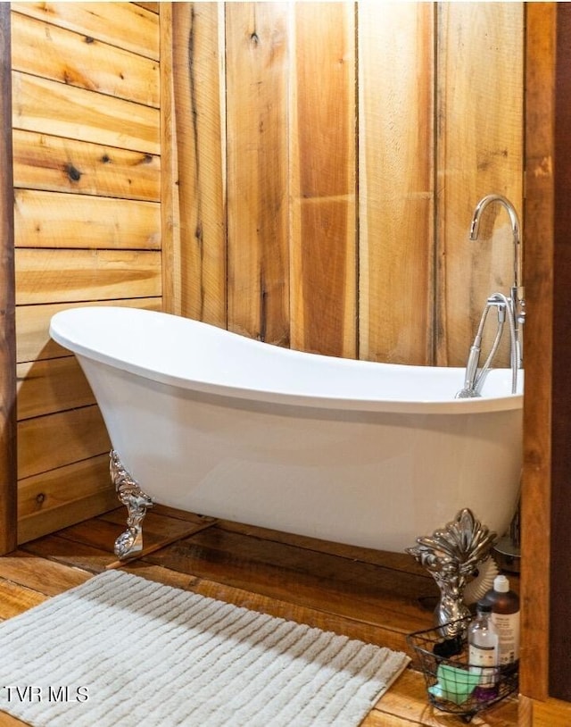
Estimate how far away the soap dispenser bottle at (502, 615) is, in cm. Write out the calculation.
Edges: (496, 575), (516, 662)
Real span: about 17.9 cm
Span in pixels = sqrt((516 - 496)^2 + (662 - 575)^2) = 89 px
Focal length: about 710 px
Distance = focal length * real span / span in pixels = 710 * 17.9 / 89 = 142.8 cm
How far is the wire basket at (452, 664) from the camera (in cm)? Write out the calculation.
Edges: (438, 626), (470, 721)
Real span: about 19.3 cm
Span in pixels = sqrt((470 - 438)^2 + (721 - 626)^2) = 100 px
Distance = focal length * real span / span in pixels = 710 * 19.3 / 100 = 137.0 cm
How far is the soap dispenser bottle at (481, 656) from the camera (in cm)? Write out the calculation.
Edges: (483, 601), (483, 700)
Real span: about 19.4 cm
Span in pixels = 700 - 601 = 99 px
Distance = focal length * real span / span in pixels = 710 * 19.4 / 99 = 139.1 cm
